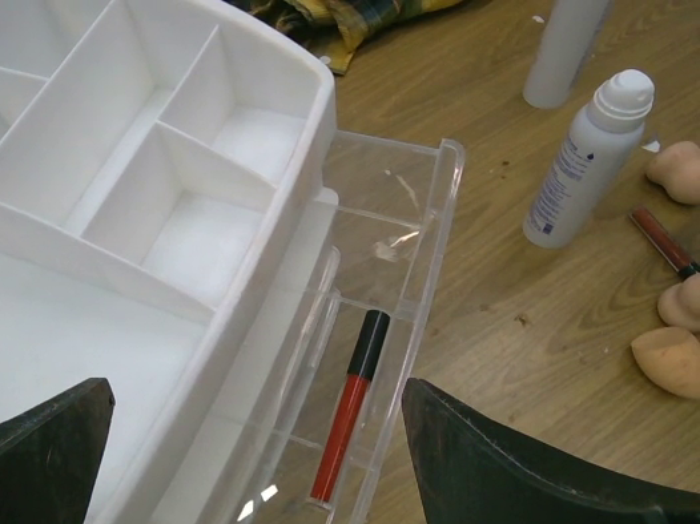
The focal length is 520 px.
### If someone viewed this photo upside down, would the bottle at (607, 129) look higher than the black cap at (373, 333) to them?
no

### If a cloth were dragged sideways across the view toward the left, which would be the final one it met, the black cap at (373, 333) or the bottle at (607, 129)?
the black cap

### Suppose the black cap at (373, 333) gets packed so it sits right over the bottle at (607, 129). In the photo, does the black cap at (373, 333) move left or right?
right

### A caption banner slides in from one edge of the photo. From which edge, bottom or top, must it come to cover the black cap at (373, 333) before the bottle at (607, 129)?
bottom

